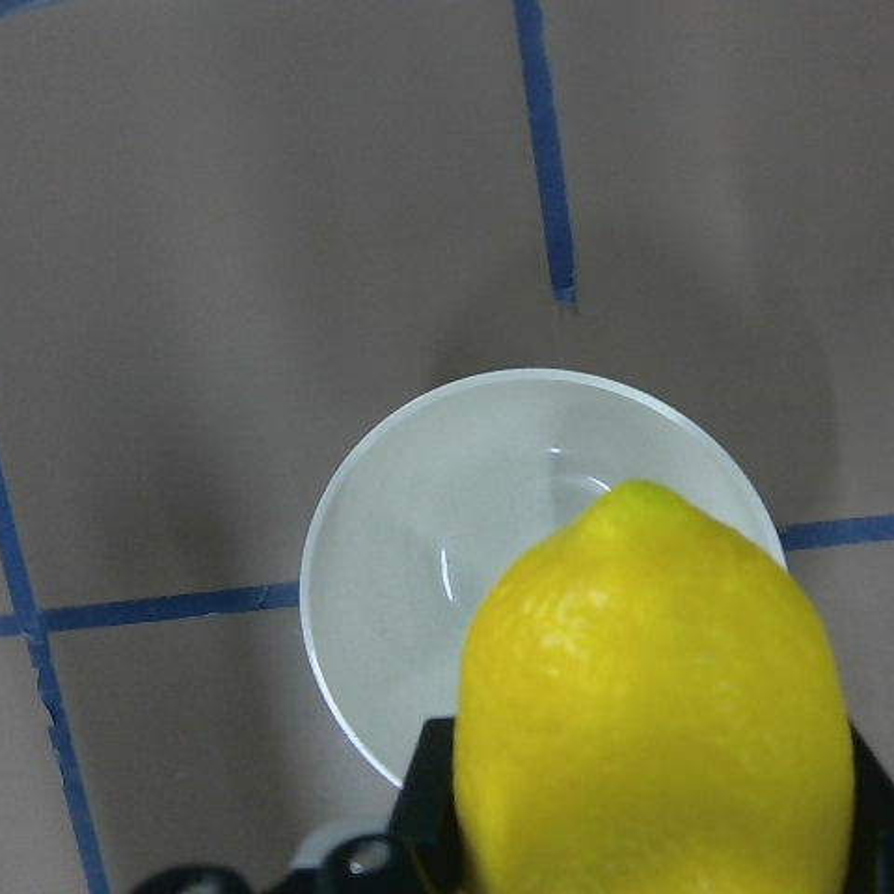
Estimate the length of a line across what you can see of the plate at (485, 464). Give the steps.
Actual size ~ 14.1 cm
Edge pixels: (306, 648), (698, 425)
Apparent size = sqrt((698 - 306)**2 + (648 - 425)**2) = 451 px
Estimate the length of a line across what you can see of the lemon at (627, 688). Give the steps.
Actual size ~ 5.4 cm
Edge pixels: (460, 688), (839, 688)
Apparent size = 839 - 460 = 379 px
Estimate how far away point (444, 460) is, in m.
0.31
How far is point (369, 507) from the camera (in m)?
0.29
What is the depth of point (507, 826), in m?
0.11
